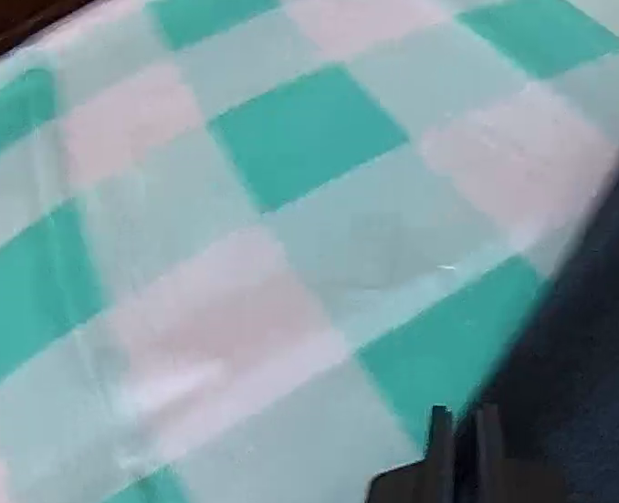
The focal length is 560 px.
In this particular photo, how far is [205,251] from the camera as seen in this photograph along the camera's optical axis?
6.51 inches

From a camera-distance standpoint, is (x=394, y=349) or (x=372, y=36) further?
(x=372, y=36)

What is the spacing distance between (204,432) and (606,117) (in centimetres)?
16.0

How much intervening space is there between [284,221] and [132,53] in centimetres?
13.0

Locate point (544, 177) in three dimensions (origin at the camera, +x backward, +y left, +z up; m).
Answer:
(-0.158, -0.070, 0.023)

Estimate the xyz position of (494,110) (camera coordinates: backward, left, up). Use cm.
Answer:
(-17.7, -6.0, 4.8)

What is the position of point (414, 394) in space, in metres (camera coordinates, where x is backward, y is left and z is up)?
(-0.129, -0.024, -0.034)

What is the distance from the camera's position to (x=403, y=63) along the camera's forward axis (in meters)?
0.198

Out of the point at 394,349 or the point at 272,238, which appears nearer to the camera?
the point at 394,349

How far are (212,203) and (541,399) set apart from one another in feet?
0.370

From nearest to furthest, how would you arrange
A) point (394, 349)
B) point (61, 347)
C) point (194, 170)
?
point (394, 349) → point (61, 347) → point (194, 170)

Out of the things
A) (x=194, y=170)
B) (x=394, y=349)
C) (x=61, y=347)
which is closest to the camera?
(x=394, y=349)

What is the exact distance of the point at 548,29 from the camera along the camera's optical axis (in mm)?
200

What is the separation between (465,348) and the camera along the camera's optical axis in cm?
13.3

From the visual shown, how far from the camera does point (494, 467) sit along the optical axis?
87 millimetres

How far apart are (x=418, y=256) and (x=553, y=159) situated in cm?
5.6

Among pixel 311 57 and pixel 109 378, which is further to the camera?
pixel 311 57

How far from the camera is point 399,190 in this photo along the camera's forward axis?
0.541 feet

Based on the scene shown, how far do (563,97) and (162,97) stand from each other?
0.150 meters

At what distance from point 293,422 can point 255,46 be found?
153 mm

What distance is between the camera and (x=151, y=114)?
207 millimetres

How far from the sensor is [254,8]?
0.775ft

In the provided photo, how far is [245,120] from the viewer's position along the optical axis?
0.194m
